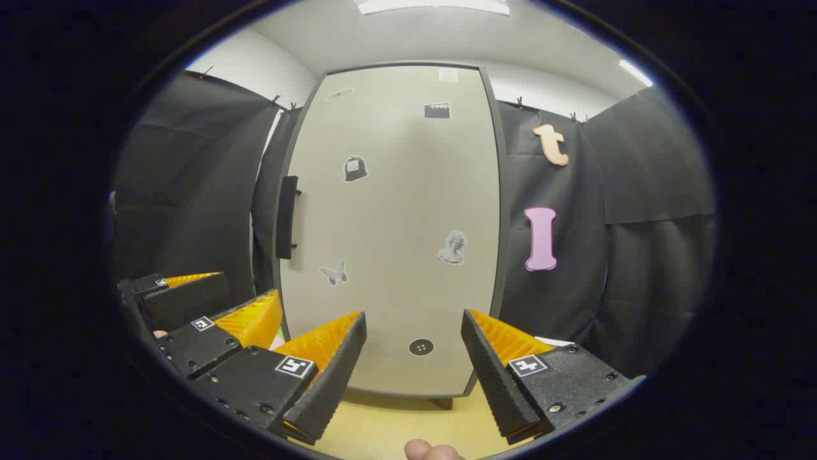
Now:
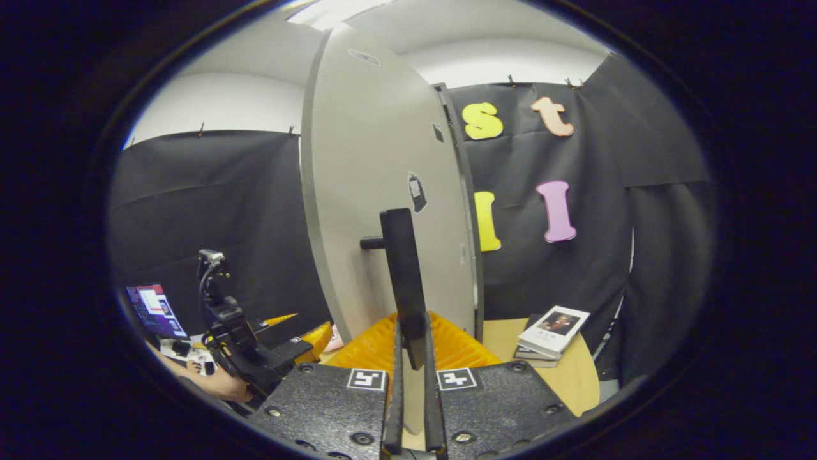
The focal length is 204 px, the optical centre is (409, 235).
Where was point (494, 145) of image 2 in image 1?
hidden
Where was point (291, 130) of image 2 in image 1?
[275, 99]
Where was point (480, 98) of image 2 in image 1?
hidden
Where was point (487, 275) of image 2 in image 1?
hidden
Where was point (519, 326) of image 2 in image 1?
hidden
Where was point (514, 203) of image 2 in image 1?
hidden
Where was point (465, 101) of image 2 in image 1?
hidden
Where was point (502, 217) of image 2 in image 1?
hidden
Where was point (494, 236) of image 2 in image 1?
hidden
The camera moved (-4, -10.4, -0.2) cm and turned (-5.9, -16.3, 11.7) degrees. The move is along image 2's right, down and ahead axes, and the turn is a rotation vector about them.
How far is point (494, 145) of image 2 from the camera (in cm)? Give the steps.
Same point in image 1: hidden, so can't triangulate
Depth ~ 79.7 cm
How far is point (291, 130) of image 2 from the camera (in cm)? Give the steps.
Same point in image 1: (275, 99)
Lens distortion: too large to triangulate
Depth ~ 64.1 cm
